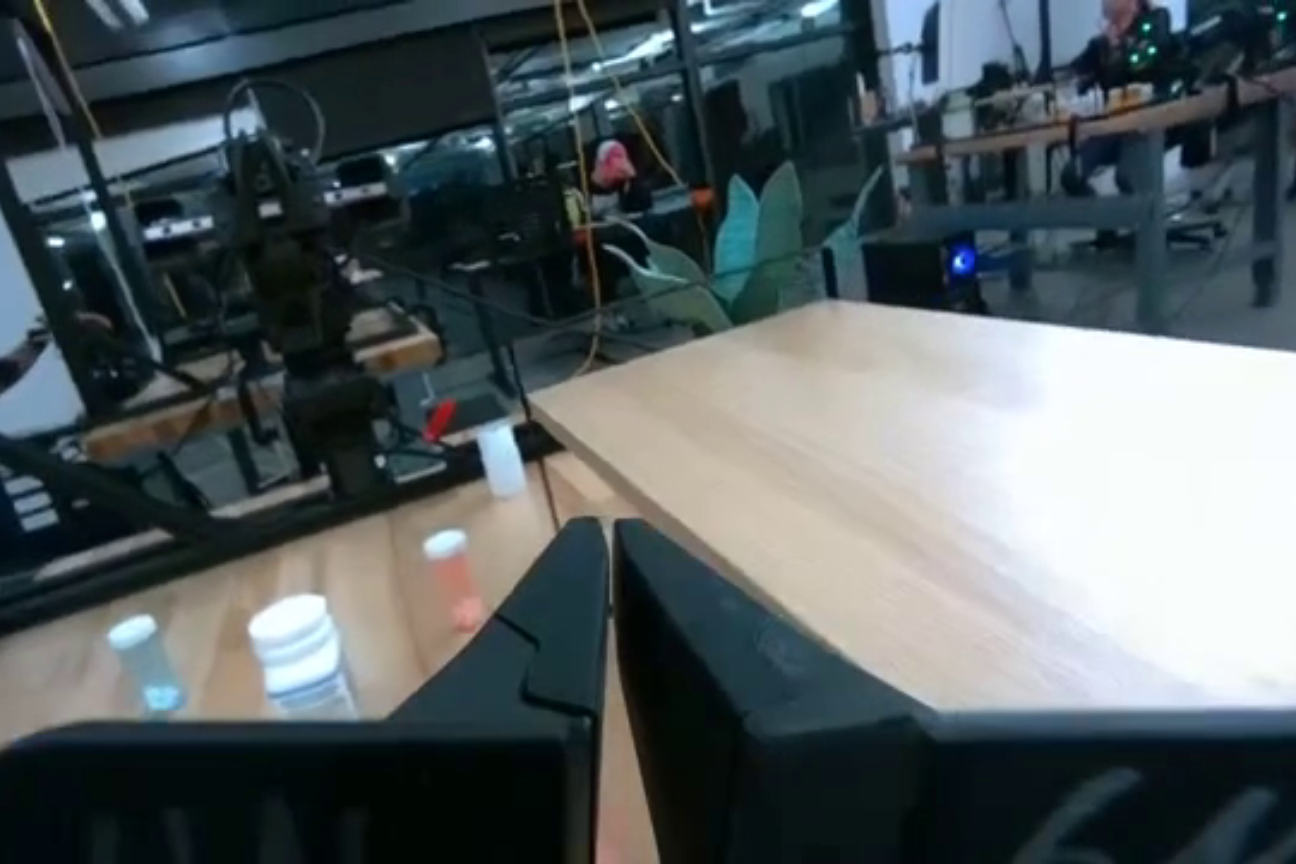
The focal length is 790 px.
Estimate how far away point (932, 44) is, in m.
4.206
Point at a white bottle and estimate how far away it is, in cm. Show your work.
Pixel: (294, 634)
Edge pixels: (265, 674), (339, 653)
Apparent span = √((339 − 265)² + (674 − 653)²) = 77 px
Physical span ≈ 3.6 cm
Depth = focal length × physical span / apparent span = 790 × 3.6 / 77 = 36.9 cm
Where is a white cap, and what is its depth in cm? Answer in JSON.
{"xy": [133, 632], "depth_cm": 49.0}
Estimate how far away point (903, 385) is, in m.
0.302
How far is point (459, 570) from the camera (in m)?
0.496
